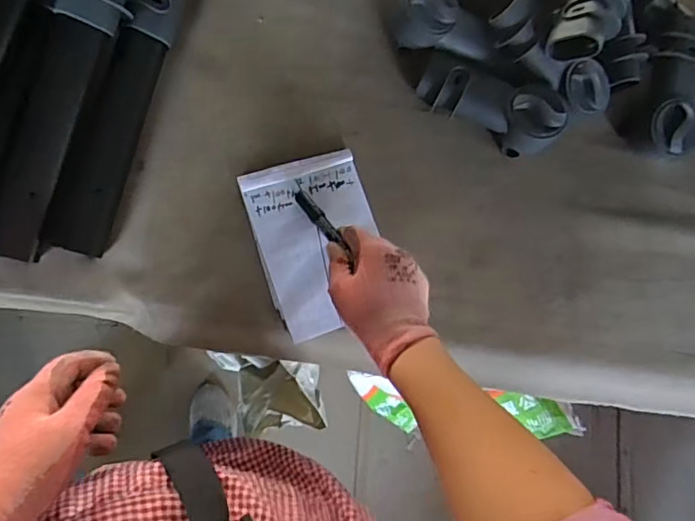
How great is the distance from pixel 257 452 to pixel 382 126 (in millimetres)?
372

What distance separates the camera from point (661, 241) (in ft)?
2.21

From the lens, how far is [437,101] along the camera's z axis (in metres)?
0.59

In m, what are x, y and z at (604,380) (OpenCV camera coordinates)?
(0.294, 0.136, 0.644)

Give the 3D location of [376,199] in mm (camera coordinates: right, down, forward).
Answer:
(31, -68, 584)

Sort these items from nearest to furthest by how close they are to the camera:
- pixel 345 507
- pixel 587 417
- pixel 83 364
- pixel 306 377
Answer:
pixel 83 364, pixel 345 507, pixel 306 377, pixel 587 417

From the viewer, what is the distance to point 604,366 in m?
0.64

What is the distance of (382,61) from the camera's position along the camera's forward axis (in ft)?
2.00

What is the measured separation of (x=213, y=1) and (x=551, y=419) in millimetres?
922

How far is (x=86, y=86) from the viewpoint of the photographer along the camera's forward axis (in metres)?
0.49

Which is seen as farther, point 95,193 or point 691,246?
point 691,246

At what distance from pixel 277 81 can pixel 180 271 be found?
0.765 feet

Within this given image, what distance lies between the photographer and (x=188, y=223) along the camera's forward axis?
53.2 cm

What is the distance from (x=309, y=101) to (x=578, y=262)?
1.184 feet

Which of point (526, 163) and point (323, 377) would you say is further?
point (323, 377)

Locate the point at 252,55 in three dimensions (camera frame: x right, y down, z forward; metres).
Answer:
(-0.105, -0.228, 0.572)

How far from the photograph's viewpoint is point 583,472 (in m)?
1.50

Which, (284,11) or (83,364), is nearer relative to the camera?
(83,364)

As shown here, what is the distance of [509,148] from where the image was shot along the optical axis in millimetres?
623

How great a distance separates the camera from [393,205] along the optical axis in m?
0.59

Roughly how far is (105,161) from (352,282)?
273 mm

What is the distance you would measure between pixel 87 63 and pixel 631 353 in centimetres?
67.2

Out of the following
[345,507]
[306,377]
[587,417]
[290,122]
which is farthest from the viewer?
[587,417]
